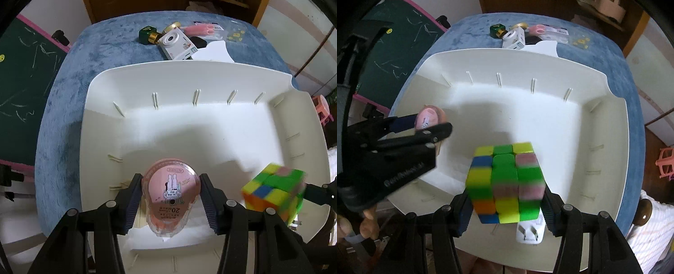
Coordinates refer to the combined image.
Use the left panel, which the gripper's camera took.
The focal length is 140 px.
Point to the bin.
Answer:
[214,130]

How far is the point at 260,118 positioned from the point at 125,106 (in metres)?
0.219

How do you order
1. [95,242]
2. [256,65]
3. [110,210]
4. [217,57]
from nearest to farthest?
[95,242], [110,210], [217,57], [256,65]

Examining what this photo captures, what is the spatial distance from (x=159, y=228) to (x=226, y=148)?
141 millimetres

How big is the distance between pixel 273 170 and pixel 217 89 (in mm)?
126

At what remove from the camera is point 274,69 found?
0.811 feet

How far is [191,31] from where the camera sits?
224 mm

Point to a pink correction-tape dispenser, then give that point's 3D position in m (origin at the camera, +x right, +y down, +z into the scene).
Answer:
[170, 194], at (0.002, 0.042, 0.095)

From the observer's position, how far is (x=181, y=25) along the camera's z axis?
289 mm

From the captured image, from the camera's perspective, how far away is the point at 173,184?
0.097 meters

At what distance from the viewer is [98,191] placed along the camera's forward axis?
0.366ft

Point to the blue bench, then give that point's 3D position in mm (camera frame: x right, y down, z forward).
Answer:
(63, 117), at (-195, -38, 202)

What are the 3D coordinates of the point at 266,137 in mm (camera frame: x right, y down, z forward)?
(164, -1, 190)

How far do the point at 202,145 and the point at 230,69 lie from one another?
4.20 inches

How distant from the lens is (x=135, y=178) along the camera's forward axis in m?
0.105

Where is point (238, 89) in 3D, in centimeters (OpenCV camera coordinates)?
(10.1, -7.0, 17.4)

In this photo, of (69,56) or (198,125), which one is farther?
(69,56)

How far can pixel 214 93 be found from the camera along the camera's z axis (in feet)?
0.601

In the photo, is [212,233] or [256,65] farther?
[256,65]

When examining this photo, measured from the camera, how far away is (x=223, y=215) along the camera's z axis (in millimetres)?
66
